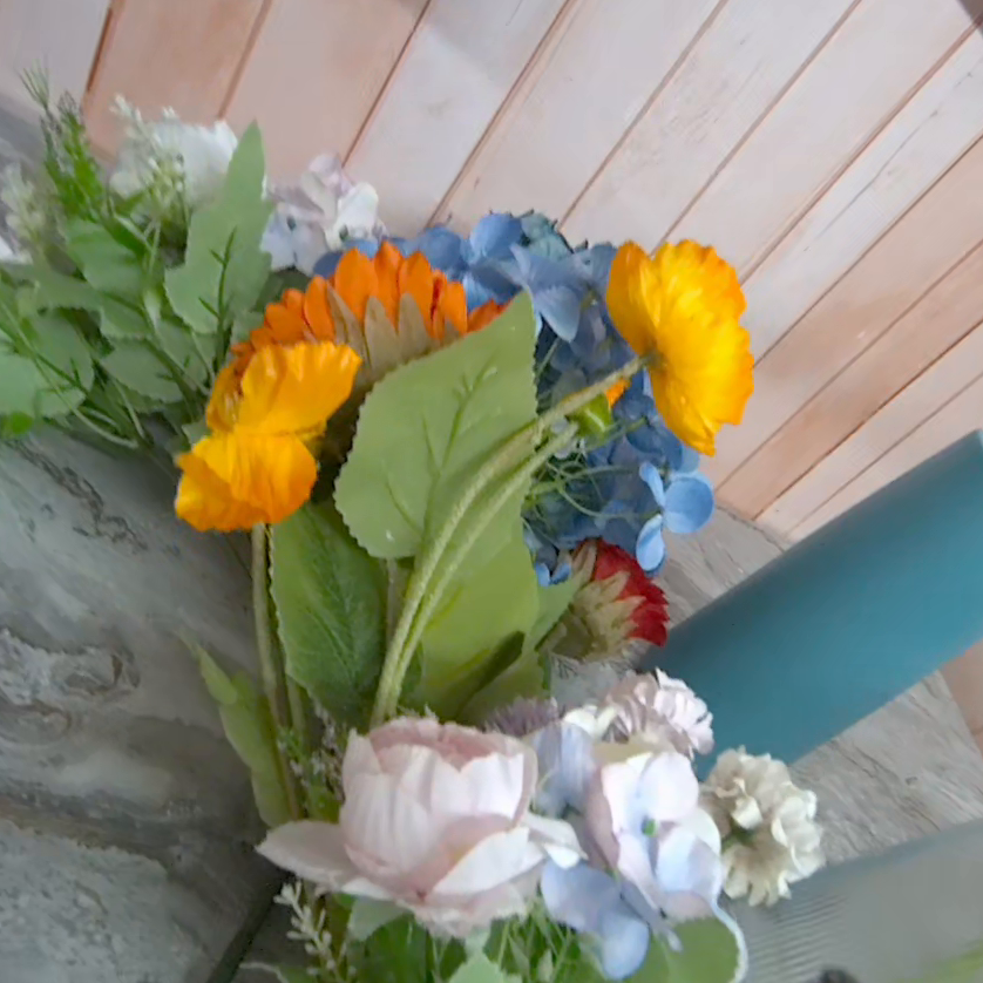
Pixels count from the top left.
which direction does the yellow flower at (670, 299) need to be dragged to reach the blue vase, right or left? Right
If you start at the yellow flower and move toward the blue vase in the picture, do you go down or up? Down
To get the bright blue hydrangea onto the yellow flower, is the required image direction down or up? Up
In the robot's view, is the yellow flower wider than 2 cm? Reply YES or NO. YES
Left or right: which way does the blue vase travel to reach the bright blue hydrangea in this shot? Left
